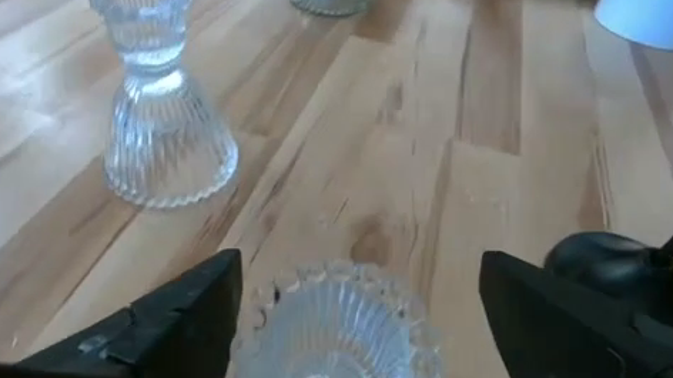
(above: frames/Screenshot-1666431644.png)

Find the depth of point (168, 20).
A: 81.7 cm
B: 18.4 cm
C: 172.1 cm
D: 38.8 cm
B

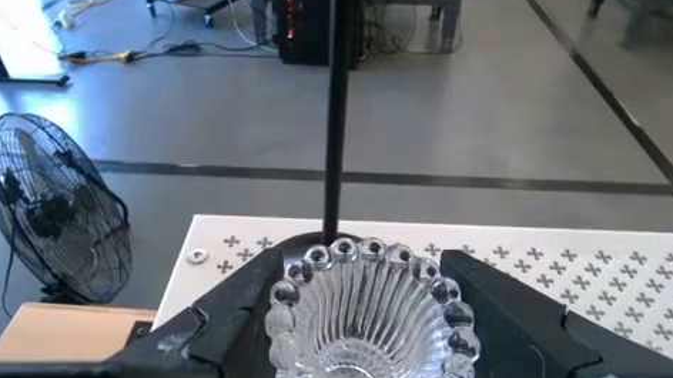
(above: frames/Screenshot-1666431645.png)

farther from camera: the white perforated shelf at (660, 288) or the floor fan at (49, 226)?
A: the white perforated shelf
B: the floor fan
B

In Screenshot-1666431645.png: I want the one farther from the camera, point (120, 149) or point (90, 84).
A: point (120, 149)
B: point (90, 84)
B

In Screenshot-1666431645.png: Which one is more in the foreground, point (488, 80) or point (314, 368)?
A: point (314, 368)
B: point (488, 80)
A

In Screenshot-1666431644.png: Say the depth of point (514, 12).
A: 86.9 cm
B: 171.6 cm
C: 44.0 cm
C

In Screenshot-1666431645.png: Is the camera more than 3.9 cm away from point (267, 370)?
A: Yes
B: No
A

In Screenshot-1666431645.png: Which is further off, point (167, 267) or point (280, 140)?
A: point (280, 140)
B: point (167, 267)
A

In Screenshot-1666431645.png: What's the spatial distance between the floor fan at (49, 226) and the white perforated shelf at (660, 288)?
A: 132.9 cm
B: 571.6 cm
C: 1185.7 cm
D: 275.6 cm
A

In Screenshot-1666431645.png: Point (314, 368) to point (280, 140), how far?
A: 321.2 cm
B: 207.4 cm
B

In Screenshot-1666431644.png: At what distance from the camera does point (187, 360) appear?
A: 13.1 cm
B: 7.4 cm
B

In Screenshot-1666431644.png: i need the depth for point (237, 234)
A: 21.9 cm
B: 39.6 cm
A

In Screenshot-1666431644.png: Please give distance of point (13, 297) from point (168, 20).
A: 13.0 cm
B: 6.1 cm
A

